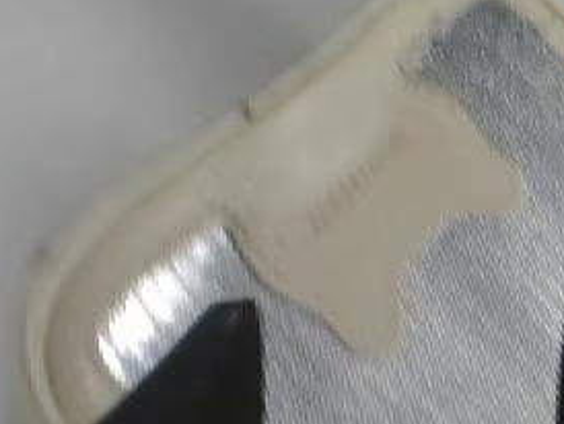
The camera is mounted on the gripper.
Question: Estimate the camera's range to the surface at (138, 299). I need it in mm. No need to be exact.
Answer: 233

Question: distance from camera to the surface at (239, 371) (mm)? No need to be exact.
Answer: 105

Question: Can you estimate how far the surface at (365, 243) is from the surface at (521, 270) (mm)? No need to be exact.
Answer: 42

Question: Please tell me the depth of the surface at (365, 243) as seen from the camera. I need it in mm. No need to be exact.
Answer: 254

Question: Estimate the distance between the camera and the surface at (66, 408). I need it in mm. No need to be exact.
Answer: 215

